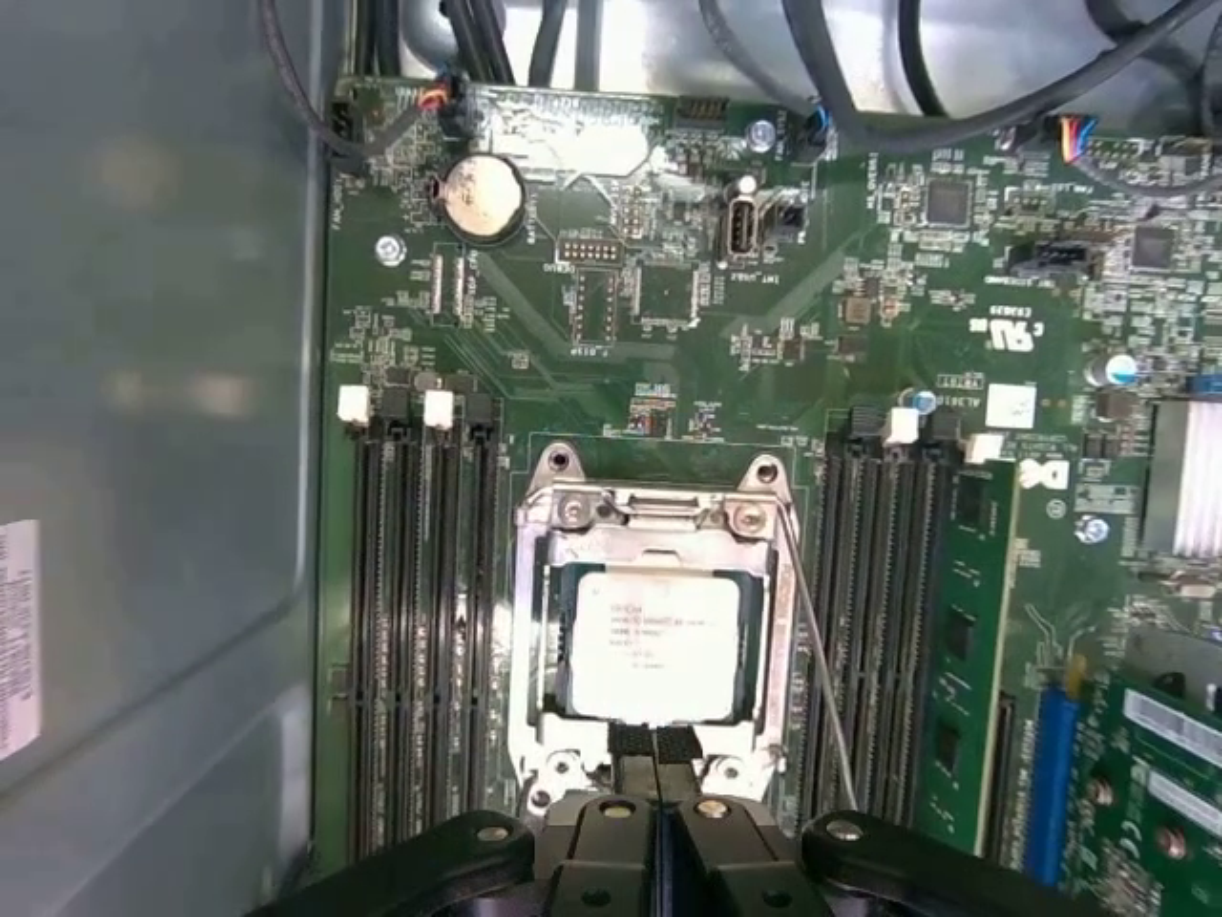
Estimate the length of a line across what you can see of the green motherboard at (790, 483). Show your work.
True span ≈ 22.7 cm
Opposite edges: (323, 477), (1144, 488)
Span in the image = √((1144 − 323)² + (488 − 477)²) = 821 px
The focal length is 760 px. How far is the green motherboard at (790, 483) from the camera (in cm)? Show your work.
Distance from the camera = focal length × true span ÷ span in the image = 760 × 22.7 ÷ 821 = 21.0 cm
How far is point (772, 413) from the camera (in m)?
0.205
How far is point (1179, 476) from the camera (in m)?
0.201
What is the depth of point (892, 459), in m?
0.200
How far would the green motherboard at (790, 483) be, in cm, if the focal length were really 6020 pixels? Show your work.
Distance from the camera = focal length × true span ÷ span in the image = 6020 × 22.7 ÷ 821 = 166.4 cm
